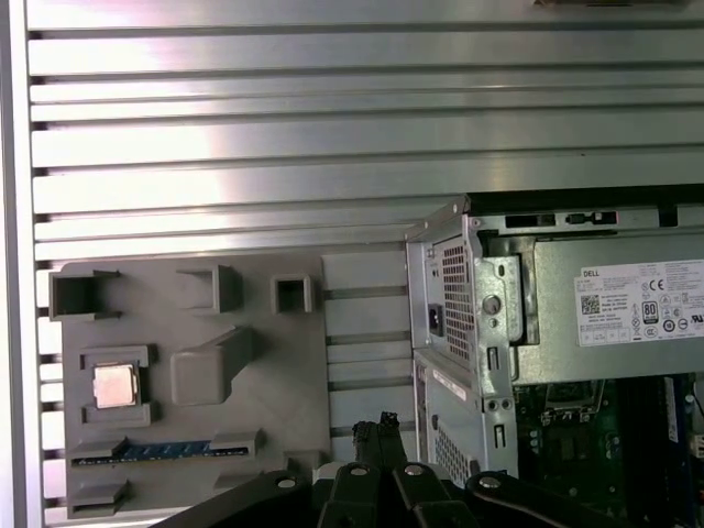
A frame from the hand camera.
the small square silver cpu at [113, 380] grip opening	1.3 inches.
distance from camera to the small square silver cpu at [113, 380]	13.8 inches.
